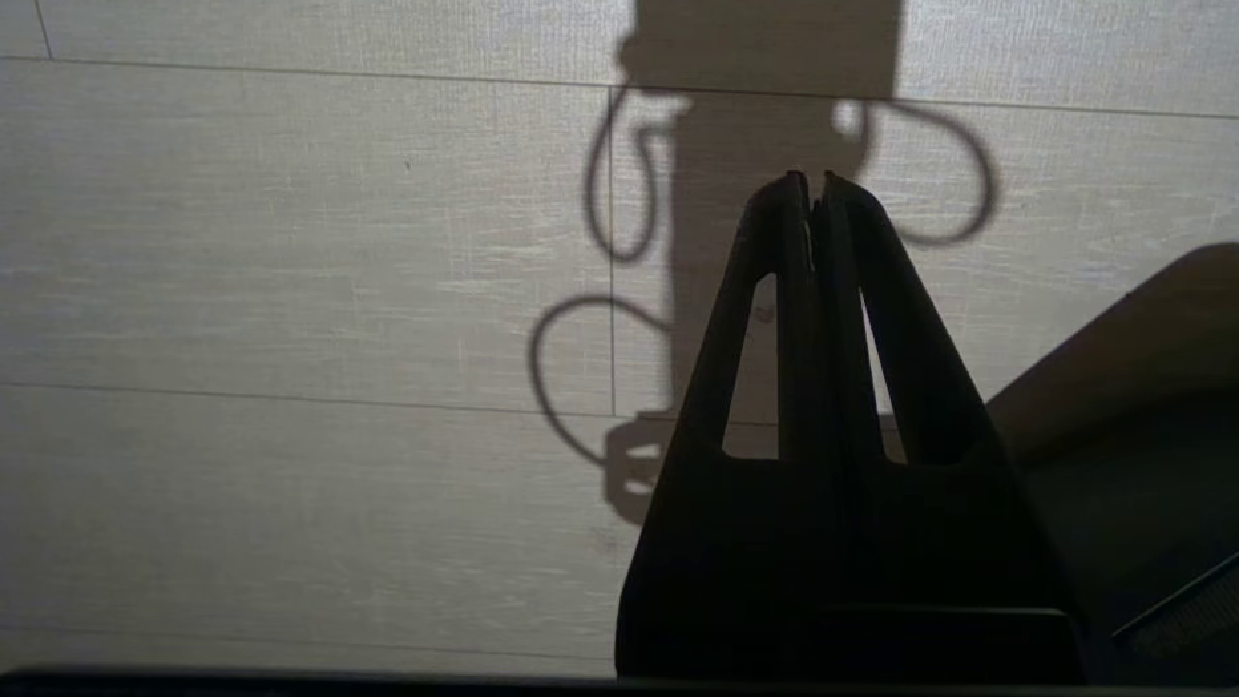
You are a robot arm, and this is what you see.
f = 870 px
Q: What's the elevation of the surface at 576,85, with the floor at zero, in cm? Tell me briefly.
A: Measured up from the floor, the surface at 576,85 is at 0.0 cm.
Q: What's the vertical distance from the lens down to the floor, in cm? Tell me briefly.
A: The camera is 43.4 cm above the floor.
